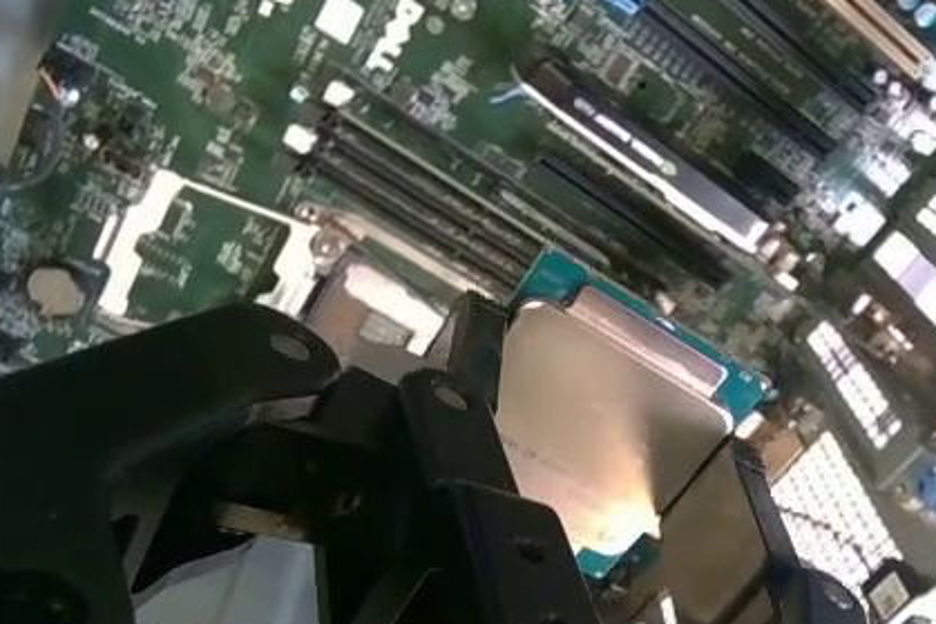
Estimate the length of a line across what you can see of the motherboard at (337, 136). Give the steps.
Real size ≈ 31.5 cm
Opposite edges: (25, 136), (892, 136)
Apparent size = 892 - 25 = 867 px
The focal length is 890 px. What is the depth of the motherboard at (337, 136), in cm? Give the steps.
Distance = focal length · real size / apparent size = 890 · 31.5 / 867 = 32.3 cm
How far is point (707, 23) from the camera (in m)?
0.305
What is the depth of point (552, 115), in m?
0.252
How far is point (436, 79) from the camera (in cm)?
31.0
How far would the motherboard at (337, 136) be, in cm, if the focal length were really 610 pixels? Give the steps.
Distance = focal length · real size / apparent size = 610 · 31.5 / 867 = 22.2 cm
